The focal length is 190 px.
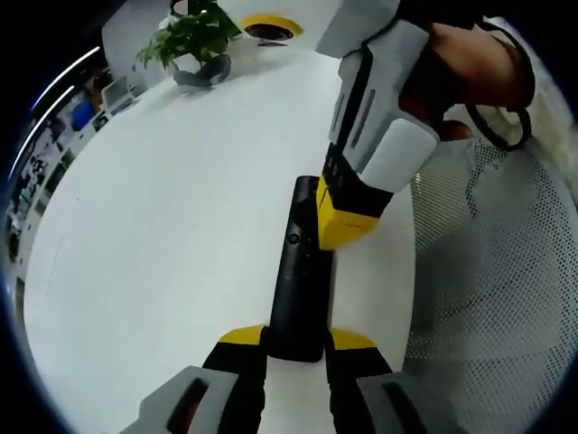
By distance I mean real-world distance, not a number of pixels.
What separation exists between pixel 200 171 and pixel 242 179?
6.2cm

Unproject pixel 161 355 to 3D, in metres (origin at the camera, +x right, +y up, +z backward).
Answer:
(-0.118, -0.106, -0.105)

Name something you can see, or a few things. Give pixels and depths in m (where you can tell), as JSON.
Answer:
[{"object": "mesh chair", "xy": [492, 297]}, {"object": "potted plant", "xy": [193, 40]}, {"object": "remote control", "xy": [300, 271], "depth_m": 0.135}, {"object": "white bench", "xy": [163, 227], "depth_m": 0.163}]

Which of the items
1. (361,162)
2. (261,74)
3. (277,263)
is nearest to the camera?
(361,162)

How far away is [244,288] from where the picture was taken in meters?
0.14

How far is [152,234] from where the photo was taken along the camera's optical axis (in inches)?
6.25

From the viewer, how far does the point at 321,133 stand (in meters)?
0.23

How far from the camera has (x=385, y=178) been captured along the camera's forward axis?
6.4 cm

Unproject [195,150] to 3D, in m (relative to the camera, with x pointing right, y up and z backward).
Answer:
(-0.144, 0.114, -0.220)

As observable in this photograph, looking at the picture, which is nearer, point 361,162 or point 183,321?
point 361,162

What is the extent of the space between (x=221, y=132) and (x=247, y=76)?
333 millimetres

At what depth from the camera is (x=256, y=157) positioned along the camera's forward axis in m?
0.21

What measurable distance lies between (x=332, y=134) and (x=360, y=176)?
0.159 feet

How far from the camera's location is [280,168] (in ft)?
0.65

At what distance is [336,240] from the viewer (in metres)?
0.11

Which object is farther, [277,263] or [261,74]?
[261,74]

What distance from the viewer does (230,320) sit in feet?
0.42

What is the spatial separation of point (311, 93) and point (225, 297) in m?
0.38
